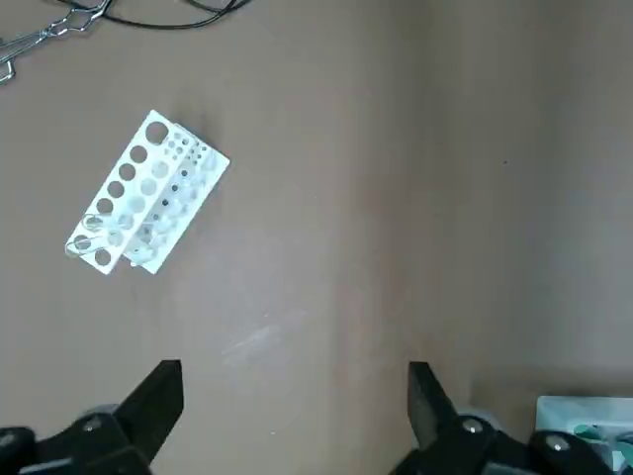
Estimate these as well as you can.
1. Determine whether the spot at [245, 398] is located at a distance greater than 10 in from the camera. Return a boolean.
true
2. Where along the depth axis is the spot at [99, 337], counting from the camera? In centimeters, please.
The spot at [99, 337] sits about 63.3 cm away.
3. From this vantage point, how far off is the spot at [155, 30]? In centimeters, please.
57.2 cm from the camera.
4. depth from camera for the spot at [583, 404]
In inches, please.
24.3 in.
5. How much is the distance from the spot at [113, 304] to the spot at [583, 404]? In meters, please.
~0.783 m
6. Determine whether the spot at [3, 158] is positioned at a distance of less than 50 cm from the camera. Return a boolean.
false
